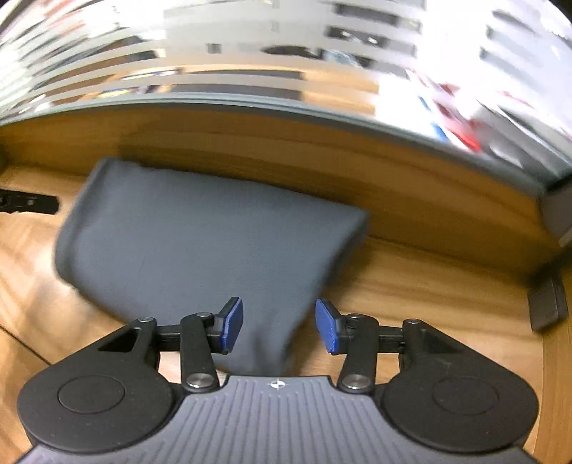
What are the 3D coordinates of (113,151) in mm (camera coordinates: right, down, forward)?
(-221, -120, 266)

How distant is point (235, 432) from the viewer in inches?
1.62

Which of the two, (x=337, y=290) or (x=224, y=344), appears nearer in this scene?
(x=224, y=344)

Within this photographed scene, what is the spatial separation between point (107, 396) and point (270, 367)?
0.138m

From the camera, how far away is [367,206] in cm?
23.9

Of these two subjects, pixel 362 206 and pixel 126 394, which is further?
pixel 362 206

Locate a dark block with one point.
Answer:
(547, 303)

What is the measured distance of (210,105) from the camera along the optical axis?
191 mm

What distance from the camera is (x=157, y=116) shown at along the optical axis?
0.213m

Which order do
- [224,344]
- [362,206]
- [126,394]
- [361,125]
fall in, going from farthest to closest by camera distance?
[362,206] → [361,125] → [224,344] → [126,394]

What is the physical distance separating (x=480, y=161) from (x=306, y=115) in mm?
141

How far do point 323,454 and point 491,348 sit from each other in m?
0.240

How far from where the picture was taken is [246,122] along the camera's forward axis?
202 mm

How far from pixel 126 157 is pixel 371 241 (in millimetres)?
302

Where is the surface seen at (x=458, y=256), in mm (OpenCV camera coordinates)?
(179, 10, 241)

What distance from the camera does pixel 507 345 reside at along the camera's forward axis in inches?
7.06

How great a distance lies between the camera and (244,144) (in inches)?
8.75

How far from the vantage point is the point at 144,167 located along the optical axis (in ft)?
0.888
